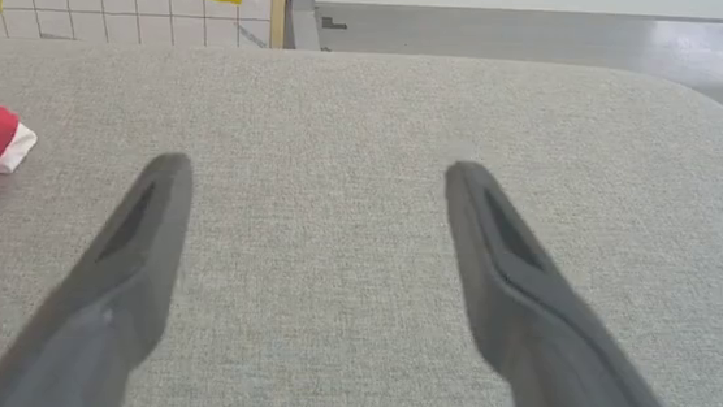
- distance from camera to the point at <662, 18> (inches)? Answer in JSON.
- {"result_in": 48.6}
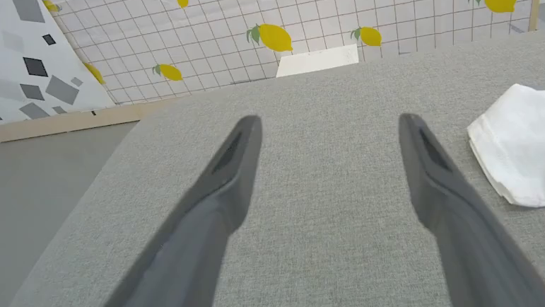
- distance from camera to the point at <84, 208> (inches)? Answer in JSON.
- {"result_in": 15.4}
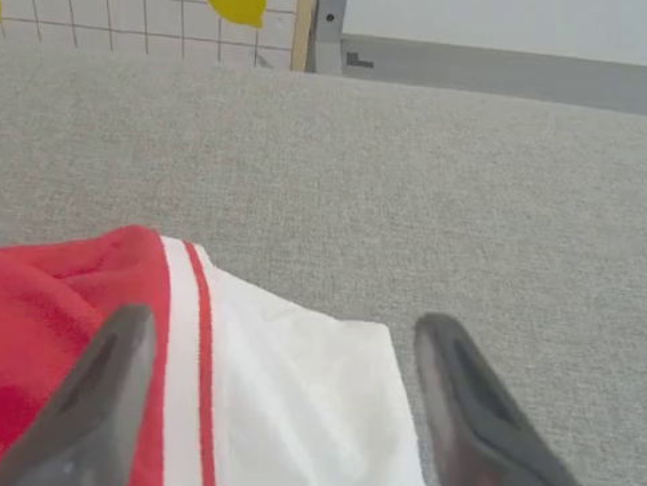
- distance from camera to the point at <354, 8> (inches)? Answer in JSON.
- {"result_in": 41.9}
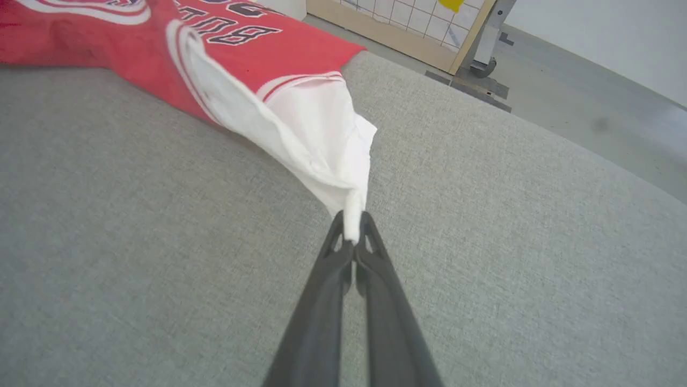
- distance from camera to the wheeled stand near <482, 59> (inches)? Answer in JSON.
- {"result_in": 26.6}
